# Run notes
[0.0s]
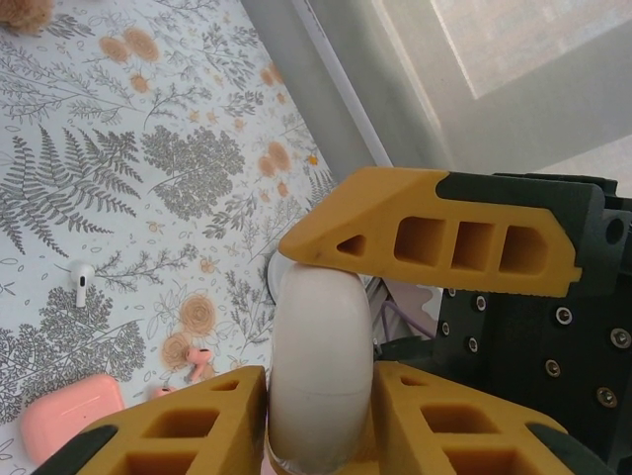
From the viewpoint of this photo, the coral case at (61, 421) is 0.247 meters away.
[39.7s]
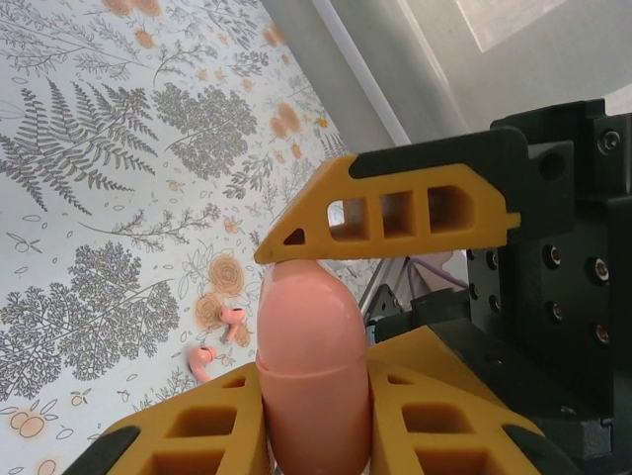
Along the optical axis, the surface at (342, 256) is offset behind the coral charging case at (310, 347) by 0.027 meters.
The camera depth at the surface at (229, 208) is 0.393 meters.
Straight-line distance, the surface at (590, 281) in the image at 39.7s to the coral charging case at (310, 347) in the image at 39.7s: 0.069 meters.
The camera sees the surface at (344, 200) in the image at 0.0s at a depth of 0.092 meters.
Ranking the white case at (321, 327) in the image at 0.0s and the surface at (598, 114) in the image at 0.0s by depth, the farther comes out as the surface at (598, 114) in the image at 0.0s.
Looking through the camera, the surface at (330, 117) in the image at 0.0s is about 0.759 meters away.
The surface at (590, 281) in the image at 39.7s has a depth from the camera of 0.090 meters.
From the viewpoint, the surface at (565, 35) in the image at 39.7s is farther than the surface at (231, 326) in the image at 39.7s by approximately 0.240 meters.
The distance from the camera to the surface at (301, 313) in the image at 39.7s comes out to 0.071 meters.
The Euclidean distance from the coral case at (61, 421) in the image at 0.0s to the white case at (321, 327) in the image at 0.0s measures 0.255 meters.
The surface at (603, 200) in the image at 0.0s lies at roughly 0.085 meters from the camera.
